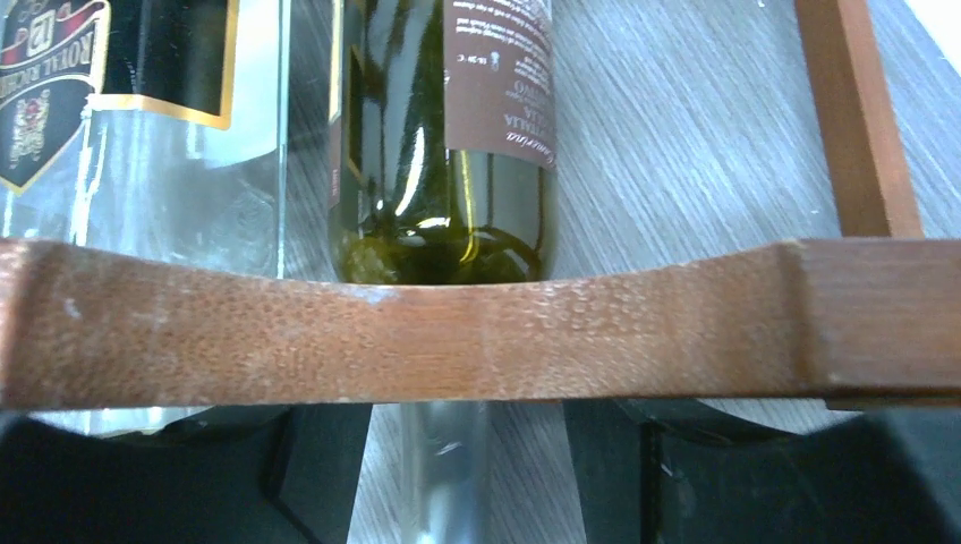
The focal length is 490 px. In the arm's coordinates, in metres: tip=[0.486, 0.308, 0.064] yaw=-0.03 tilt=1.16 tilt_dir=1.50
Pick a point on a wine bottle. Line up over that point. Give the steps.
Wine bottle: at (443, 146)
Spot straight below the gripper: (455, 356)
Offset right in the picture ≈ -0.008 m
Offset up in the picture ≈ 0.046 m
Picture right, in the arm's axes = (cos(yaw), sin(yaw)) = (cos(-0.03), sin(-0.03)) = (1.000, -0.030)
Picture up, in the arm's axes = (-sin(yaw), cos(yaw)) = (0.030, 1.000)
Move = offset right × picture right + offset up × picture up = -0.008 × (1.000, -0.030) + 0.046 × (0.030, 1.000) = (-0.007, 0.046) m
New position = tip + move = (0.486, 0.308) + (-0.007, 0.046) = (0.479, 0.354) m
Length of the move = √((-0.007)² + 0.046²) = 0.047 m
Lined up to begin with (within 0.02 m)? 0.047 ≥ 0.02, so no
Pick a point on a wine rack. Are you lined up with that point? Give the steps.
Wine rack: at (453, 328)
Spot straight below the gripper: (455, 356)
Offset right in the picture ≈ -0.008 m
Offset up in the picture ≈ -0.013 m, after correcting for the viewing angle (in raw pixels, the point is above the landing spot)
Picture right, in the arm's axes = (cos(yaw), sin(yaw)) = (cos(-0.03), sin(-0.03)) = (1.000, -0.030)
Picture up, in the arm's axes = (-sin(yaw), cos(yaw)) = (0.030, 1.000)
Move = offset right × picture right + offset up × picture up = -0.008 × (1.000, -0.030) + (-0.013) × (0.030, 1.000) = (-0.008, -0.013) m
New position = tip + move = (0.486, 0.308) + (-0.008, -0.013) = (0.478, 0.295) m
Length of the move = √((-0.008)² + (-0.013)²) = 0.015 m
Lined up (within 0.02 m)? 0.015 < 0.02, so yes
